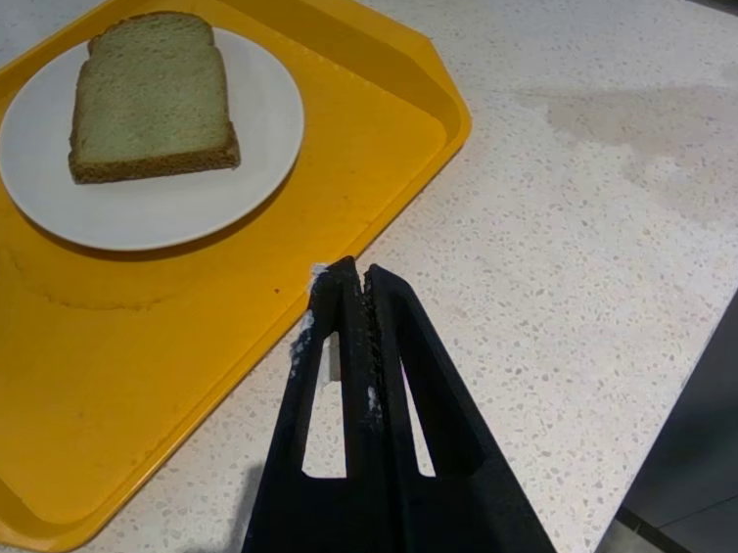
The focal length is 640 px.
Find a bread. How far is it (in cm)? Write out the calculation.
Pixel: (153, 97)
Edge pixels: (74, 105), (227, 85)
Span in the image = √((227 − 74)² + (105 − 85)²) = 154 px
Physical span ≈ 10.3 cm
Depth = focal length × physical span ÷ span in the image = 640 × 10.3 ÷ 154 = 42.8 cm
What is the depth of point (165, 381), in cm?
35.4
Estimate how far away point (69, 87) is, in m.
0.45
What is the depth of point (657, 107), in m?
0.46
